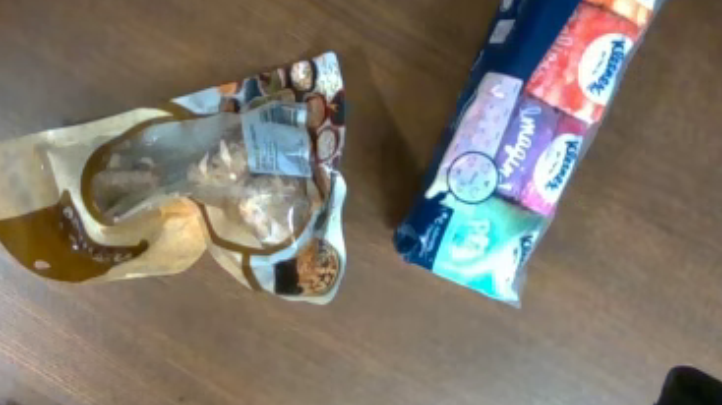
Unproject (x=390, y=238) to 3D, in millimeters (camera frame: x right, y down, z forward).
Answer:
(18, 22, 401)

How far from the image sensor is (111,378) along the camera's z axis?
1.354 ft

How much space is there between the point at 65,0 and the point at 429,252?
0.261 meters

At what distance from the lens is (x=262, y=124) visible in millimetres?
357

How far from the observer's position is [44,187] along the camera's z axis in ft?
1.195

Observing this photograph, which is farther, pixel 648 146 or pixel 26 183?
pixel 648 146

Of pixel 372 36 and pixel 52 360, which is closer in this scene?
pixel 372 36

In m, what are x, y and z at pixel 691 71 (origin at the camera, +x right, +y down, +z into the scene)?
(0.198, -0.079, 0.388)

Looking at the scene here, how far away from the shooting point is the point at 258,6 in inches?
14.76

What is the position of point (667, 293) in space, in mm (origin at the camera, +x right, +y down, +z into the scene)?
(193, 57, 412)

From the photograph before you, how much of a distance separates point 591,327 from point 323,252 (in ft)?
0.615

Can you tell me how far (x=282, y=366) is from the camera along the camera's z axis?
1.359 ft

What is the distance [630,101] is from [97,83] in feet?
1.061

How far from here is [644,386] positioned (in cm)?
42.2

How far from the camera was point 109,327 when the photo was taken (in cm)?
40.7

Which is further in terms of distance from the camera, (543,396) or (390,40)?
(543,396)

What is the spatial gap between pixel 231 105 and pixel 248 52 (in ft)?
0.111

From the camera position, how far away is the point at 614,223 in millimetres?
403

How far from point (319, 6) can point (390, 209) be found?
0.130 meters

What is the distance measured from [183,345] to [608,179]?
0.287 metres

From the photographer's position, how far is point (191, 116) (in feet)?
1.242
